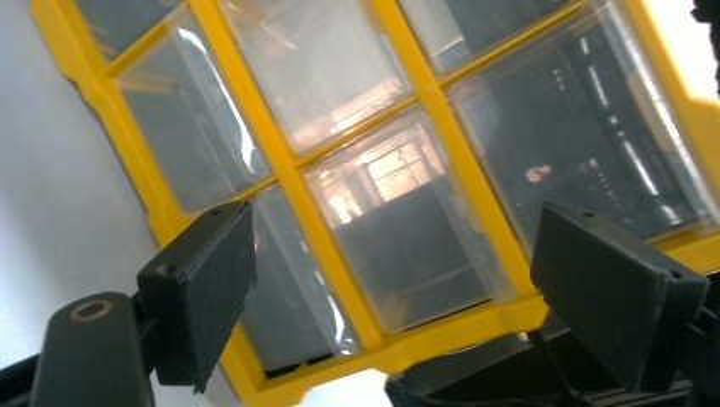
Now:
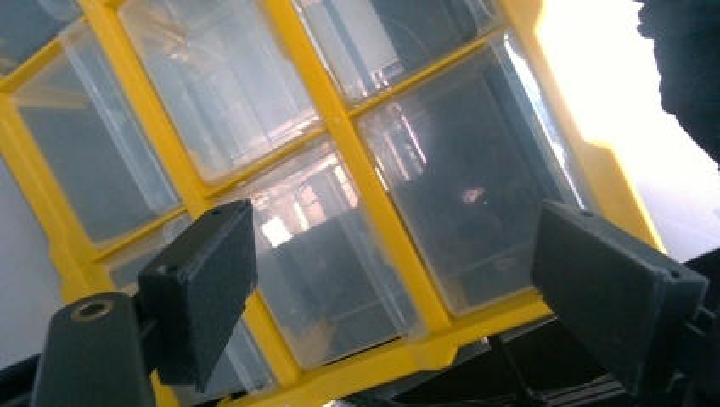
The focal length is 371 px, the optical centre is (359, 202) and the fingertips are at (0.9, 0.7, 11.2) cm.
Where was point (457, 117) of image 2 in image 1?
[553, 80]
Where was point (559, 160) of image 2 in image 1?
[662, 117]
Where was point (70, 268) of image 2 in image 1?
[167, 236]
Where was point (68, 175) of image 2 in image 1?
[164, 151]
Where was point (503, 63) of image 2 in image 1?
[604, 22]
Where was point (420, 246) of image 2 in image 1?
[510, 212]
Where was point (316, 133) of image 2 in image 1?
[406, 102]
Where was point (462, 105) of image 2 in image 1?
[559, 68]
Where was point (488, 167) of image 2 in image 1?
[583, 129]
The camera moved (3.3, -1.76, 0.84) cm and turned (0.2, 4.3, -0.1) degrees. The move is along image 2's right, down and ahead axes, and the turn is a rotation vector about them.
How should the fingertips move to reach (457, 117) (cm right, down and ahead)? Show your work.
In image 1: (553, 80)
Lens distortion: small
Without the rotation = (553, 80) rotated by (-0.2, -4.3, 0.1) degrees = (519, 86)
Disparity in x = 519 - 457 = 62 px
Pixels from centre = 519 - 359 = 160 px
Depth = (focal length · move right - pixels from centre · move ahead) / disparity = (371 · 3.3 - 160 · 0.84) / 62 = (1224.3 - 134.4) / 62 = 1089.9 / 62 = 17.6 cm
Right of the camera = (x - centre x) · depth / focal length = (457 - 359) · 17.6 / 371 = 4.6 cm
Down from the camera = (y - centre y) · depth / focal length = (117 - 202) · 17.6 / 371 = -4.0 cm
Offset = (right, down, depth) - fingertips = (4.6, -4.0, 17.6) - (0.9, 0.7, 11.2) = (3.7, -4.7, 6.4) cm
Would the fingertips close on that exact spot? no
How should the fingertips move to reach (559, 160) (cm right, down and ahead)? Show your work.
In image 1: (662, 117)
Lens distortion: small
Without the rotation = (662, 117) rotated by (-0.2, -4.3, 0.1) degrees = (618, 123)
Disparity in x = 618 - 559 = 59 px
Pixels from centre = 618 - 359 = 259 px
Depth = (focal length · move right - pixels from centre · move ahead) / disparity = (371 · 3.3 - 259 · 0.84) / 59 = (1224.3 - 217.56) / 59 = 1006.74 / 59 = 17.1 cm
Right of the camera = (x - centre x) · depth / focal length = (559 - 359) · 17.1 / 371 = 9.2 cm
Down from the camera = (y - centre y) · depth / focal length = (160 - 202) · 17.1 / 371 = -1.9 cm
Offset = (right, down, depth) - fingertips = (9.2, -1.9, 17.1) - (0.9, 0.7, 11.2) = (8.3, -2.6, 5.9) cm
Would the fingertips close on that exact spot? no
